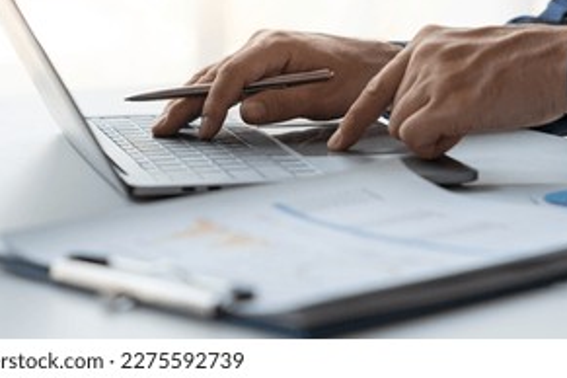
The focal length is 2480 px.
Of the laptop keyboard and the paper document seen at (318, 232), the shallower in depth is the paper document.
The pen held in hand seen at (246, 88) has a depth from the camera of 1.5 m.
